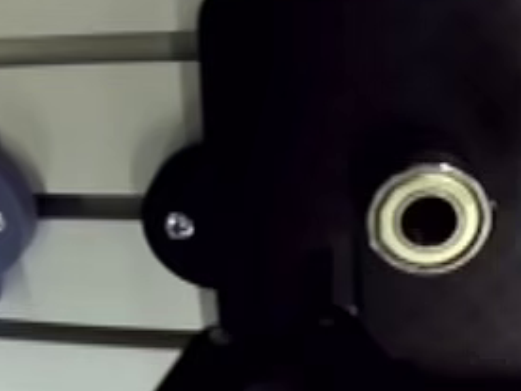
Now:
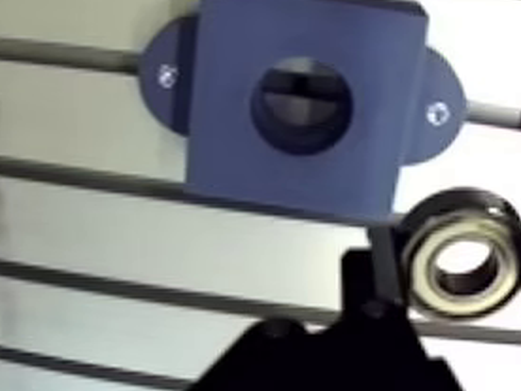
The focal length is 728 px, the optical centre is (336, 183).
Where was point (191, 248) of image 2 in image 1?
out of view
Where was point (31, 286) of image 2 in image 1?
out of view
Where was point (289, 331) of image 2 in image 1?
on the gripper
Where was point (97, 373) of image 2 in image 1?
out of view
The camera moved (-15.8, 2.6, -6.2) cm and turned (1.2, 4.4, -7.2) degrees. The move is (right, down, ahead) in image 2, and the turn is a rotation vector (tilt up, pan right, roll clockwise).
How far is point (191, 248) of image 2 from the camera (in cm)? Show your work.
Same point in image 1: out of view, so can't triangulate
Depth by eye ≈ 29.2 cm
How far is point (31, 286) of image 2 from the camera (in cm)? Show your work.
Same point in image 1: out of view, so can't triangulate
Depth by eye ≈ 30.0 cm
